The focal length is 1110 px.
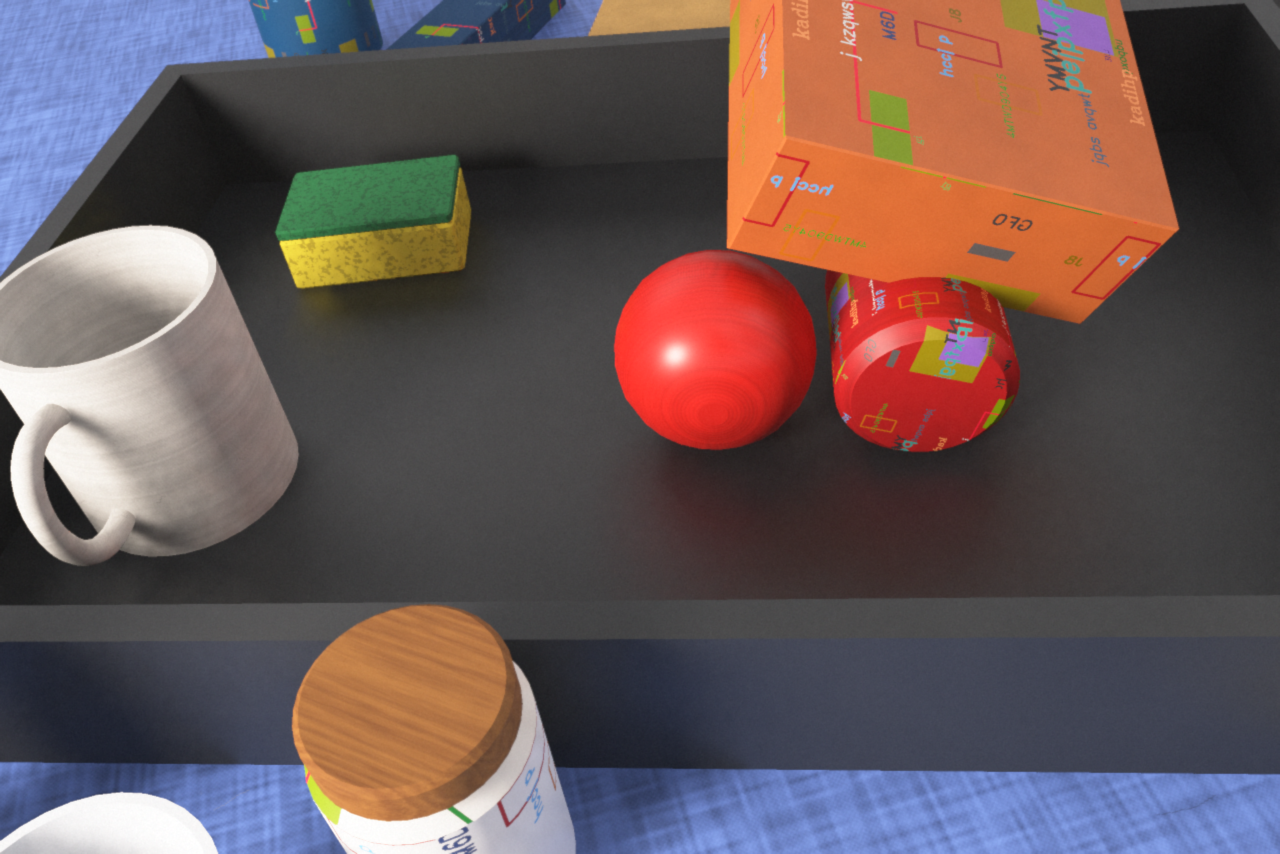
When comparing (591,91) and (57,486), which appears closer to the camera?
(57,486)

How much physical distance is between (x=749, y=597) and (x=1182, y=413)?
0.203m

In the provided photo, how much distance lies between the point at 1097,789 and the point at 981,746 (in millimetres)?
41

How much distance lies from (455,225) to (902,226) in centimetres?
25.6

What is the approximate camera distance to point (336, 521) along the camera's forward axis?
18.51 inches

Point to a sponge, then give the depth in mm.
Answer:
(376,222), 567 mm

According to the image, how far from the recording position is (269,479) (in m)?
0.475

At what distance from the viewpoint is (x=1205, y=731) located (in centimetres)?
33.9

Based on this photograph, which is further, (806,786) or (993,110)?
(993,110)

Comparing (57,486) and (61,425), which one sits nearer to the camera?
(61,425)

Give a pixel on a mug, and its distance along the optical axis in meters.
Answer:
(146, 409), 0.416 meters

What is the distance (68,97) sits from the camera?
2.631 feet

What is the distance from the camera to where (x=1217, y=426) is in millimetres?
458

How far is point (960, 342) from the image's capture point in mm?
416

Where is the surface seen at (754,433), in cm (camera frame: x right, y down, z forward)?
(4.6, 0.3, 44.6)

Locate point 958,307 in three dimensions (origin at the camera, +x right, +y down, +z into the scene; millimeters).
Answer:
(120, -45, 421)

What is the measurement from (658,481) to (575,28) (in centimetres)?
45.6

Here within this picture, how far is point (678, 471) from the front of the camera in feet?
1.545

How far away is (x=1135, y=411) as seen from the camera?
0.469 m
